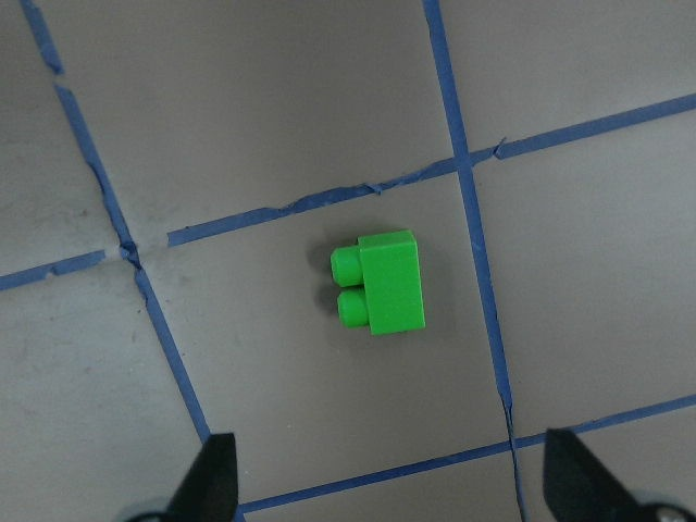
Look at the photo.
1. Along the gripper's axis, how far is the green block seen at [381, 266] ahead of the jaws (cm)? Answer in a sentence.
The forward offset of the green block seen at [381, 266] from the gripper's fingertips along the tool axis is 17.5 cm.
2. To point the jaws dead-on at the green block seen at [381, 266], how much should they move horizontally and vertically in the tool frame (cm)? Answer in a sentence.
Aligning the claw with the green block seen at [381, 266] in gripper coordinates takes 0.8 cm to the right and 3.5 cm up.
